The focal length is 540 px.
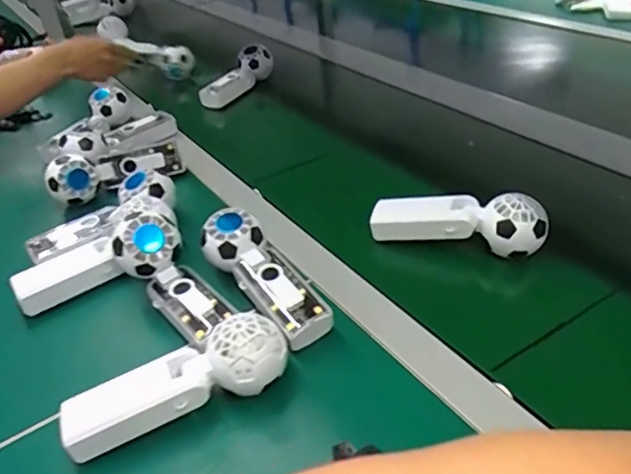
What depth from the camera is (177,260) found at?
1.713ft

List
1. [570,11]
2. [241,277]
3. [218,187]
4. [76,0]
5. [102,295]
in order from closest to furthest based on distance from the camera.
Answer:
1. [241,277]
2. [102,295]
3. [218,187]
4. [570,11]
5. [76,0]

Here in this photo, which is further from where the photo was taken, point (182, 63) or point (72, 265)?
point (182, 63)

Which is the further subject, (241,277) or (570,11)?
(570,11)

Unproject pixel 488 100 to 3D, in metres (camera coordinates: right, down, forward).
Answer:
(0.561, -0.443, 1.752)

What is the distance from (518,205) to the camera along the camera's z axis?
52.1 centimetres

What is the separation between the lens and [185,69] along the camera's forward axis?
1080 mm

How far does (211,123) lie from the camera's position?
3.181 feet

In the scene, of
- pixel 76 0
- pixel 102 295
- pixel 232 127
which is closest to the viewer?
pixel 102 295

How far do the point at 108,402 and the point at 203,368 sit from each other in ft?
0.236

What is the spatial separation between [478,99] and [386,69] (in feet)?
1.032

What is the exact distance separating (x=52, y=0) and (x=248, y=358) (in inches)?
68.76

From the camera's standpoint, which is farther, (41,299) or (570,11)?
(570,11)

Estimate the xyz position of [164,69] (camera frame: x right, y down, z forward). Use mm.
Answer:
(-299, -333, 1073)

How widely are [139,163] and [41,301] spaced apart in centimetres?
24.4

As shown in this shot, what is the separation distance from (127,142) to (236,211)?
333mm

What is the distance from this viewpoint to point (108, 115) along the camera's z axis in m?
0.863

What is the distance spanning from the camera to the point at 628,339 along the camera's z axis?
51.3cm

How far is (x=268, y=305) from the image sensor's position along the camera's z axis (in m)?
0.477

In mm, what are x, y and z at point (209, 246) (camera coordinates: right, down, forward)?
(-104, 9, 528)

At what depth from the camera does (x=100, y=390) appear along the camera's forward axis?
1.347ft

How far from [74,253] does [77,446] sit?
0.772 ft

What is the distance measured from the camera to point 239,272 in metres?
0.513
